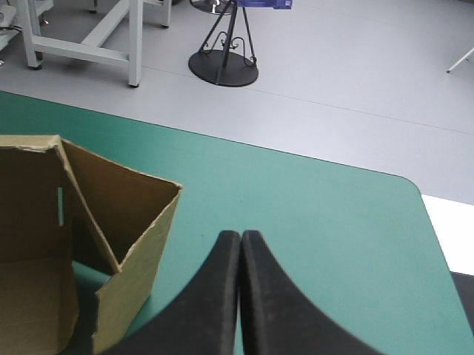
Input: Is the box at (127, 206) to the gripper's left or to its right?
Output: Left.
Input: Looking down the gripper's axis, how far ahead of the tips is the box at (127, 206)? Measure in cm.
Output: 22 cm.
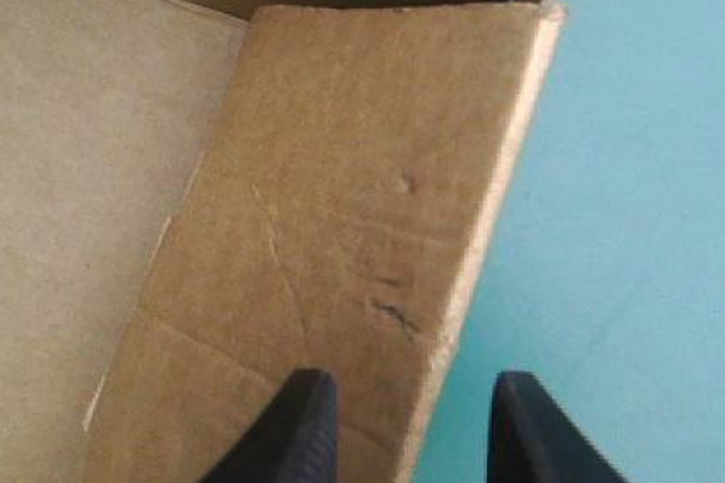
Input: Is the box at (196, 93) to the gripper's left or to its right?
Output: Left.
Input: Looking down the gripper's axis, how far ahead of the tips is the box? Measure in cm.
Output: 13 cm.
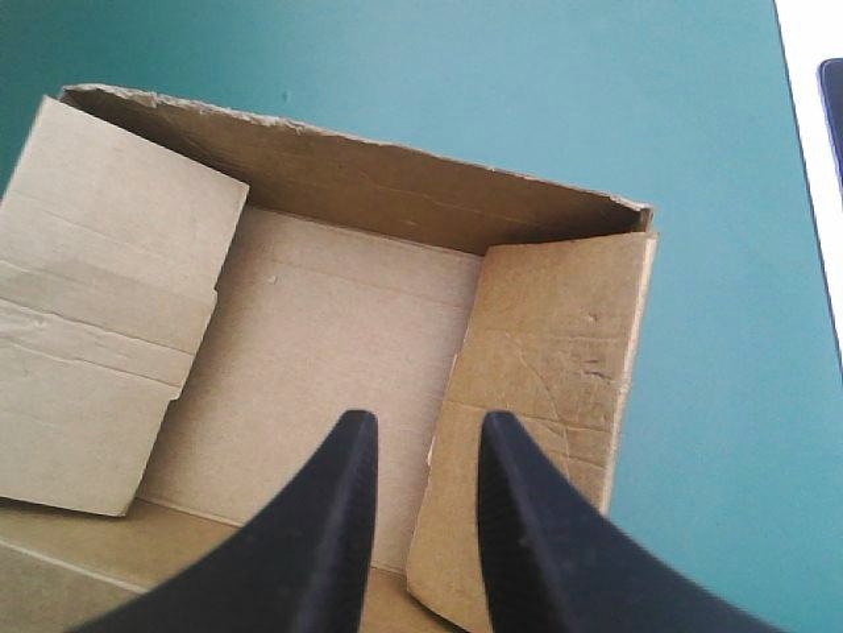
Input: Looking down the gripper's axis, how far ahead of the tips is the box at (414, 286)? Measure in cm.
Output: 26 cm.
